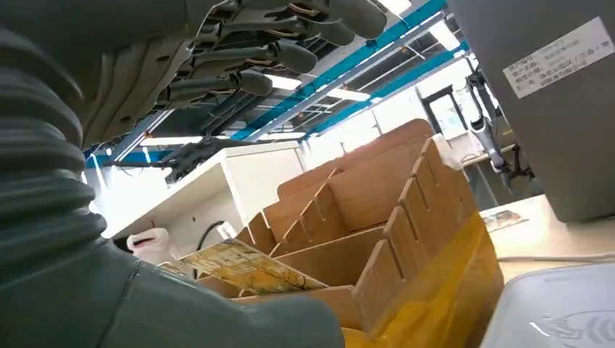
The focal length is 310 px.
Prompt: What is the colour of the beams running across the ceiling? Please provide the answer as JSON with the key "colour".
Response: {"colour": "blue"}

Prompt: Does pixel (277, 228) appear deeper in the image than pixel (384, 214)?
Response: Yes

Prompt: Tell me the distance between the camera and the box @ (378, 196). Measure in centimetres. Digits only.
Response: 26.7

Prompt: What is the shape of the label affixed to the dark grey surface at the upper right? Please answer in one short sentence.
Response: The label is rectangular.

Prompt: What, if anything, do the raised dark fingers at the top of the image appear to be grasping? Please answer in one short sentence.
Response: The raised dark fingers do not appear to be grasping anything.

